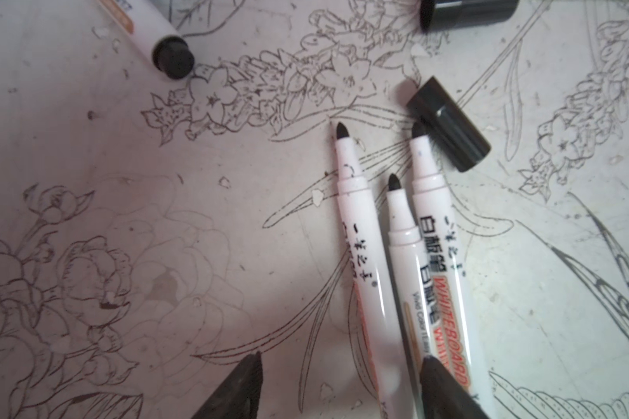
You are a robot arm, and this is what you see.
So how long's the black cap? Somewhere around 3.4 cm.
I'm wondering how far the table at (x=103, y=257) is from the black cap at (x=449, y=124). Somewhere around 14.0 cm.
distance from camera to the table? About 10.1 cm from the camera.
